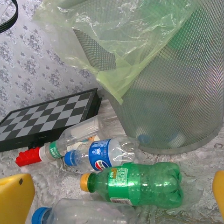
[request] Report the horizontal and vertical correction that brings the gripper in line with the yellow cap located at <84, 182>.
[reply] You'd go 60 millimeters left and 158 millimeters down.
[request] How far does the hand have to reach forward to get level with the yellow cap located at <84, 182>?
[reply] 149 millimeters from the fingertips.
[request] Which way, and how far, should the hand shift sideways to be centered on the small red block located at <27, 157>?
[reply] For the small red block located at <27, 157>: 230 millimeters left.
